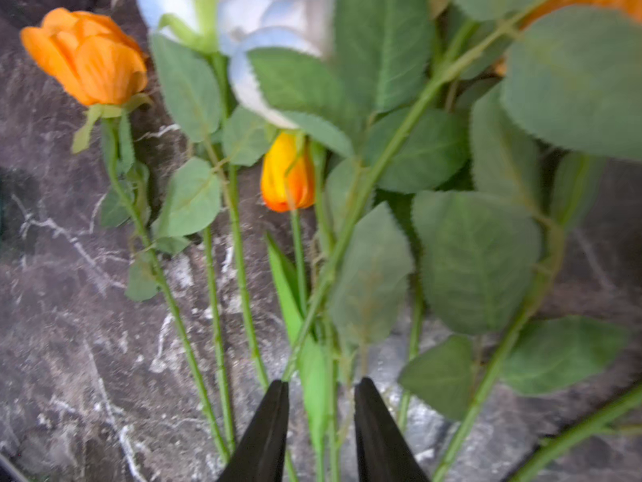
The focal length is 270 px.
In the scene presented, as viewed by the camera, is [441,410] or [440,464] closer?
[441,410]

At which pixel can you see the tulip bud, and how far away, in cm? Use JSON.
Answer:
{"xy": [288, 174], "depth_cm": 14.4}

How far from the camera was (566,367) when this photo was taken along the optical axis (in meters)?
0.117

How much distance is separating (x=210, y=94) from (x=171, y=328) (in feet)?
0.559

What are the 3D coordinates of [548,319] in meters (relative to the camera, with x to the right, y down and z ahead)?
(0.107, 0.035, 0.129)

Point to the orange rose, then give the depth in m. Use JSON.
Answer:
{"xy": [89, 58], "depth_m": 0.190}

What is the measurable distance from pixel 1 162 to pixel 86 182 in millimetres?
175

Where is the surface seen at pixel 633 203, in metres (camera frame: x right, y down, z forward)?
(0.134, -0.015, 0.118)

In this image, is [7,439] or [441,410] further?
[7,439]

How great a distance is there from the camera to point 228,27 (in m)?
0.112

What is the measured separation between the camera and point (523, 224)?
0.354 ft

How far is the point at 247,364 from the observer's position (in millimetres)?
193

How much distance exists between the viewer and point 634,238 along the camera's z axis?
0.118 m

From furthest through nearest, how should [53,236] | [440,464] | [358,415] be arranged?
1. [53,236]
2. [440,464]
3. [358,415]

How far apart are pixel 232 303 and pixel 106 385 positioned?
0.173 metres

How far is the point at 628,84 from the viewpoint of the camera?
86 millimetres

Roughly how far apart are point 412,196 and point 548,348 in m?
0.086

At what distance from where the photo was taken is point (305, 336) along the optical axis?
0.455ft

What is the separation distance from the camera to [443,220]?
11.1cm
